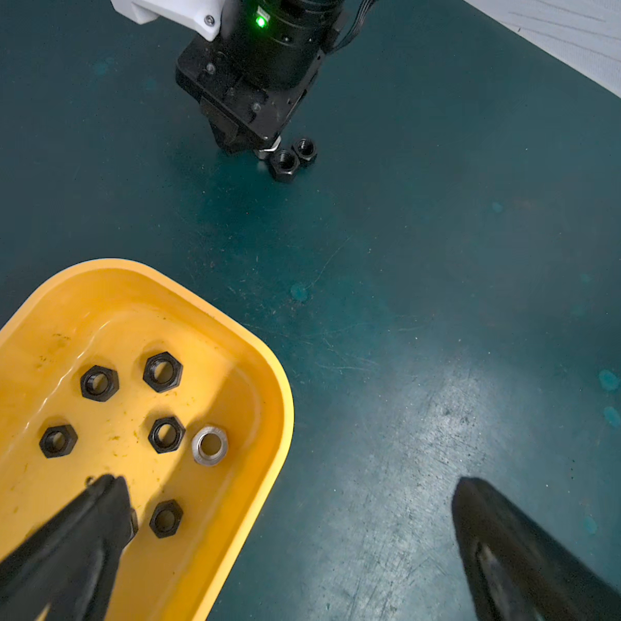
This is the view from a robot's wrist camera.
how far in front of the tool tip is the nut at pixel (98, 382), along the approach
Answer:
12.7 cm
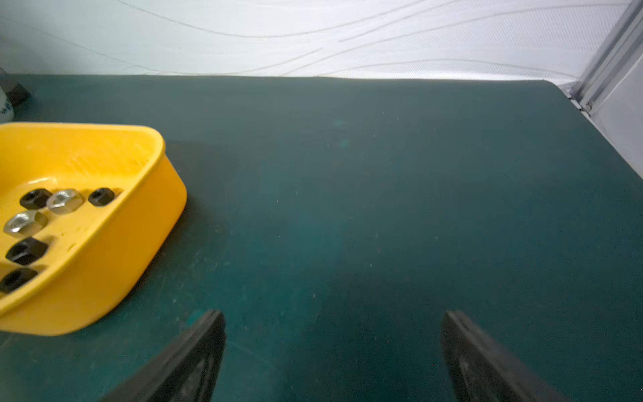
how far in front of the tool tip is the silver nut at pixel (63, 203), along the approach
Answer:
14.4 cm
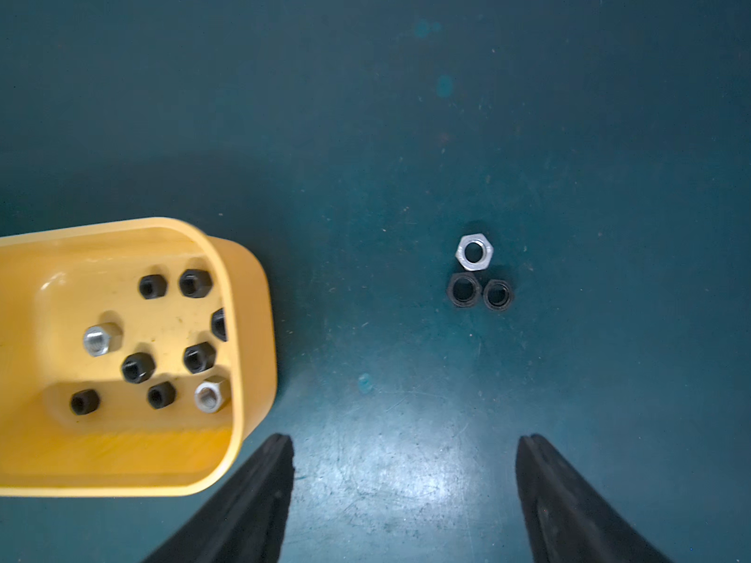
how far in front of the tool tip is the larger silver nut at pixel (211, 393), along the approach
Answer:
13.0 cm
